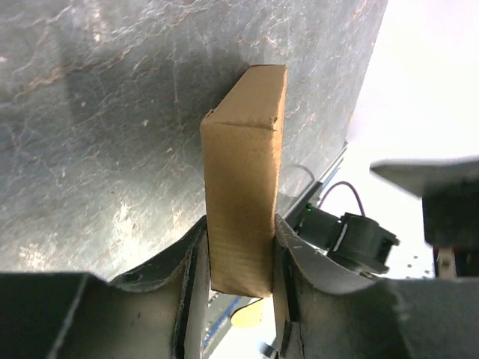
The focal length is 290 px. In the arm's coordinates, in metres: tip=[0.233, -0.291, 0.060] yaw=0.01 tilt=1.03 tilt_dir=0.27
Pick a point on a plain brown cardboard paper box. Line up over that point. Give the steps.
Plain brown cardboard paper box: pixel (242, 132)
Where the gripper would land: (160, 184)
Error right in the image ≈ -0.017 m (as if seen from straight overhead; perspective puts the point's pixel right of the landing spot)
Error up in the image ≈ 0.060 m
Image right, in the arm's axes = (cos(yaw), sin(yaw)) = (cos(0.01), sin(0.01)) = (1.000, 0.010)
Image up, in the arm's axes = (-sin(yaw), cos(yaw)) = (-0.010, 1.000)
Move = error right × image right + error up × image up = -0.017 × (1.000, 0.010) + 0.060 × (-0.010, 1.000) = (-0.018, 0.060) m
New position = tip + move = (0.233, -0.291) + (-0.018, 0.060) = (0.215, -0.231) m
Distance to move = √((-0.018)² + 0.060²) = 0.063 m
Lined up before moving (within 0.02 m)? 0.063 ≥ 0.02, so no
